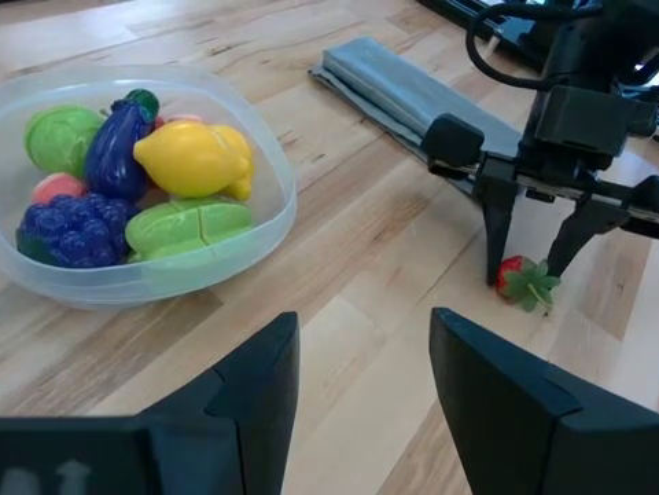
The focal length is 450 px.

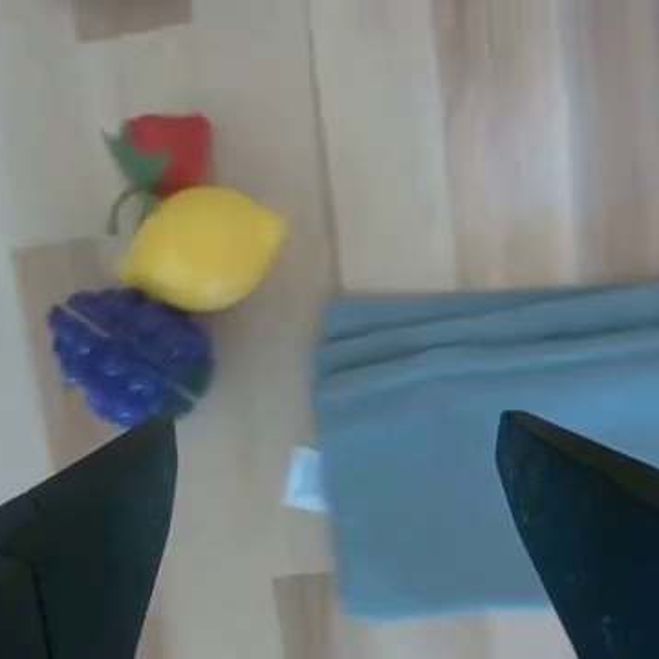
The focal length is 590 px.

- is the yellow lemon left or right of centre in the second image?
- left
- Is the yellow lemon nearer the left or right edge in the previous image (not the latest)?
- left
